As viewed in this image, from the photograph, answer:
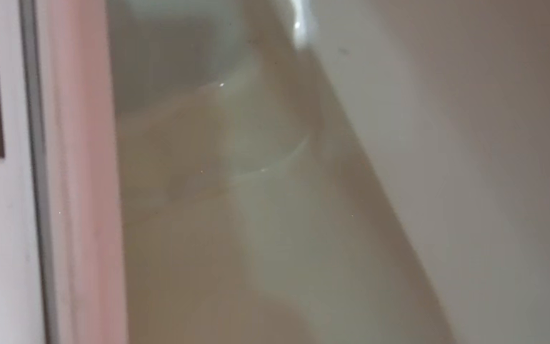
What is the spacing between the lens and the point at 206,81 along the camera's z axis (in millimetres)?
188

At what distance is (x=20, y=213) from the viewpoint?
0.261 ft

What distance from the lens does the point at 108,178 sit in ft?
0.22

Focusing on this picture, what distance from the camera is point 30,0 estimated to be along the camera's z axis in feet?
0.21

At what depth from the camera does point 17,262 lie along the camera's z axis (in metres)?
0.08

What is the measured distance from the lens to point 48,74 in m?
0.06

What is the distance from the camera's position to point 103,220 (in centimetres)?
6.7

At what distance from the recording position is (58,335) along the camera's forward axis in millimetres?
73

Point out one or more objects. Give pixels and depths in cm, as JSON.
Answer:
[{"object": "pink calculator", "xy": [71, 185], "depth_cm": 6.4}]
